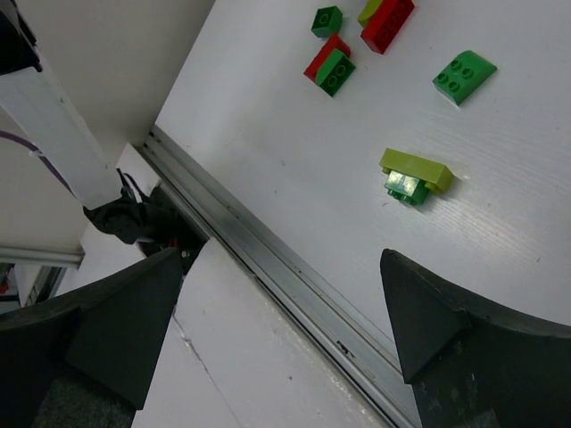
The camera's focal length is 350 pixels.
<question>In top-left-origin pixel coordinates, is the y of the yellow-green brick at (431, 171) minus the y of the green brick at (468, 70) positive or negative?
A) positive B) negative</question>
<answer>A</answer>
<question>Suppose someone nudged the green brick at (468, 70) closer to the gripper. In the camera's view, would it shift left or right?
A) right B) left</question>
<answer>B</answer>
<question>One statement says the yellow-green brick at (431, 171) is right of the image centre; another says it is left. Which should be rejected, the first or the second?
A) the second B) the first</question>
<answer>A</answer>
